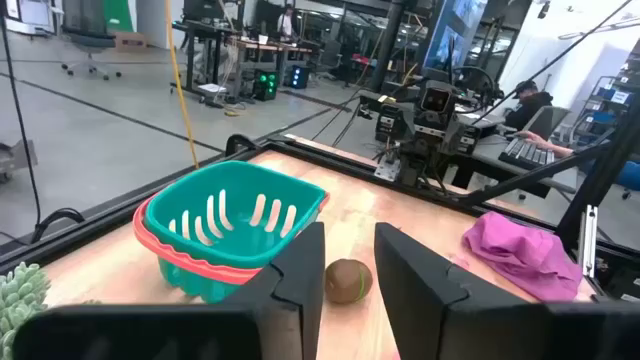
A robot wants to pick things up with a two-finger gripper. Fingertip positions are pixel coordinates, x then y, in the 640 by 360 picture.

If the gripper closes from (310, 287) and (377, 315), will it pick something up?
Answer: No

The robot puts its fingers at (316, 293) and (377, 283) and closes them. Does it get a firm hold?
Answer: Yes

